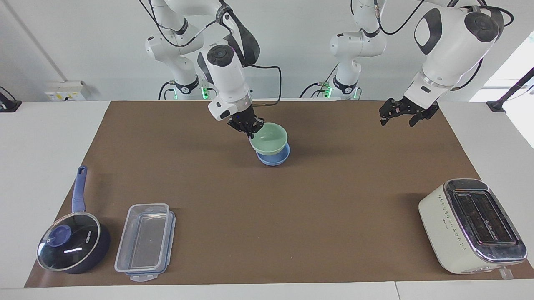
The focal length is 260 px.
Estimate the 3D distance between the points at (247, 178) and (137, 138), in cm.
51.4
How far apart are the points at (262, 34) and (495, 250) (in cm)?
151.8
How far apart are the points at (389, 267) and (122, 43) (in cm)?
186.7
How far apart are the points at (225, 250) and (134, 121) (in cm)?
71.9
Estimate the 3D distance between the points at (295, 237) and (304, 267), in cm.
9.7
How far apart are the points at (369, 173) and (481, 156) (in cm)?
51.2
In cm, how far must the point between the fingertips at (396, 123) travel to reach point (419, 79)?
20.6
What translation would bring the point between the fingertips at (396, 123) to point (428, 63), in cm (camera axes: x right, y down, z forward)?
-2.5, -12.0, -19.7
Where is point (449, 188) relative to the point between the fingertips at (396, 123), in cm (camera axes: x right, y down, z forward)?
16.4, 20.0, -0.2
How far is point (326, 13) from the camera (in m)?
1.536
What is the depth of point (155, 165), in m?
1.022
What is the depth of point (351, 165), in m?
1.041
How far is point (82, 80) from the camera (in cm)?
184.9
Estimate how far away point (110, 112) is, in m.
1.184
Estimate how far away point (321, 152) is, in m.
1.078
